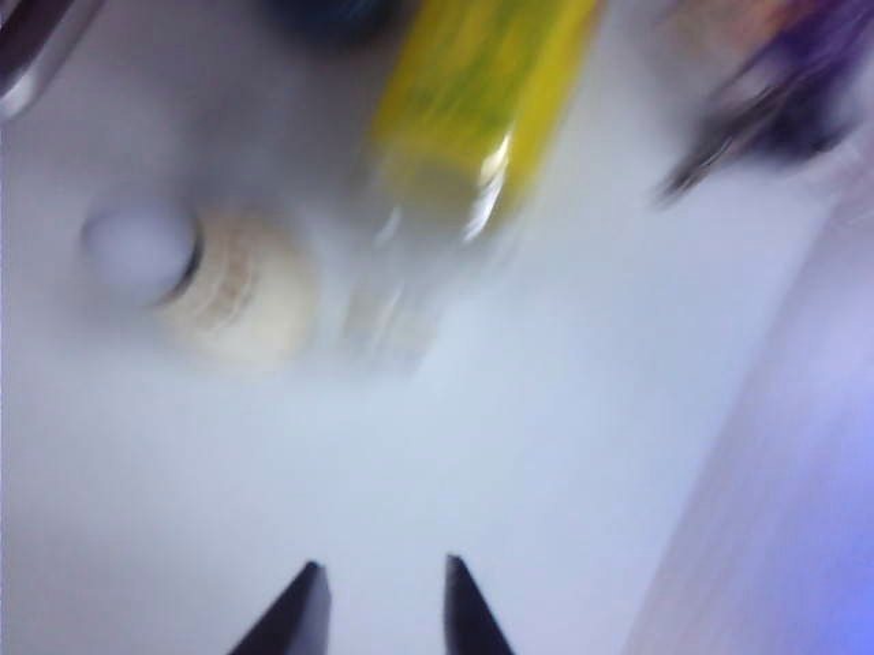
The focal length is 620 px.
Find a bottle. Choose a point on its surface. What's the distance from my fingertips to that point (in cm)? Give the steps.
Where the fingertips would meet: at (388, 577), depth: about 9.5 cm
Bottle: at (226, 279), depth: about 19.3 cm
Forward = object depth - fingertip depth = 19.3 - 9.5 = 9.8 cm
Right of the fingertips: about -6.0 cm
Down from the fingertips: about -5.4 cm
Total distance = sqrt(forward^2 + right^2 + down^2) = sqrt(9.8^2 + (-6.0)^2 + (-5.4)^2) = 12.7 cm
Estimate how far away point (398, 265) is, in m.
0.240
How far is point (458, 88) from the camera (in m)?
0.186
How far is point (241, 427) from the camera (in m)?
0.237
